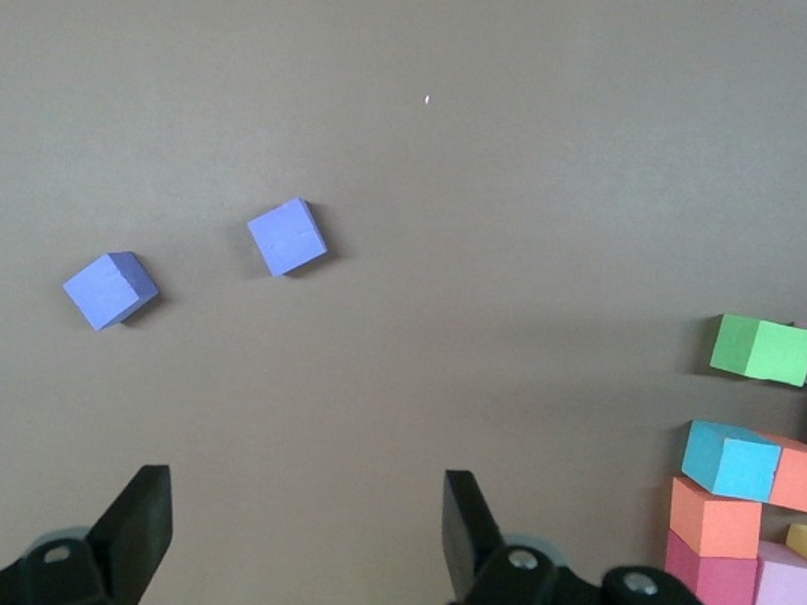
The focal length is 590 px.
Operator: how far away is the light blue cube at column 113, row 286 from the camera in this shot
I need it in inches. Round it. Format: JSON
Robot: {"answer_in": 24}
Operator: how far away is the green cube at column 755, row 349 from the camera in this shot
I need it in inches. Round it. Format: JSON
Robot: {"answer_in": 23}
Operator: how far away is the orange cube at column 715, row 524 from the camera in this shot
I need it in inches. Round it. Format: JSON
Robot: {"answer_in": 24}
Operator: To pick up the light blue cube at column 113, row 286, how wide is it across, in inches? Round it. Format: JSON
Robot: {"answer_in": 3}
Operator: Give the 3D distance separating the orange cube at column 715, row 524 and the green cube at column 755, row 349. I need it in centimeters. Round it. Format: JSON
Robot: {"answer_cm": 19}
